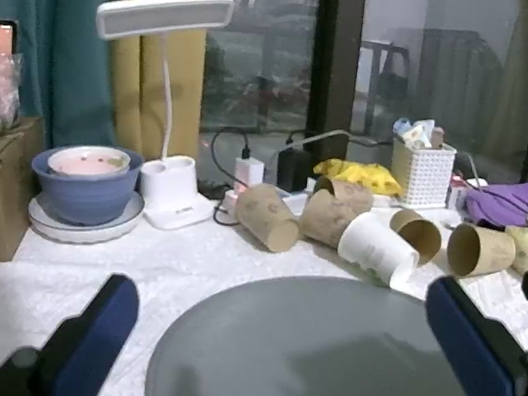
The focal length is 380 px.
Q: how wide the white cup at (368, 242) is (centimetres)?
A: approximately 5.8 centimetres
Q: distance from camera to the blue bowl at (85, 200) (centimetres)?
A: approximately 43.7 centimetres
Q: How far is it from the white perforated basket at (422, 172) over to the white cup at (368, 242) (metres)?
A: approximately 0.279 metres
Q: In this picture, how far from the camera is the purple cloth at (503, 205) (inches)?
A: approximately 24.3 inches
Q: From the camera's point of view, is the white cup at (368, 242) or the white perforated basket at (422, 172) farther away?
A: the white perforated basket
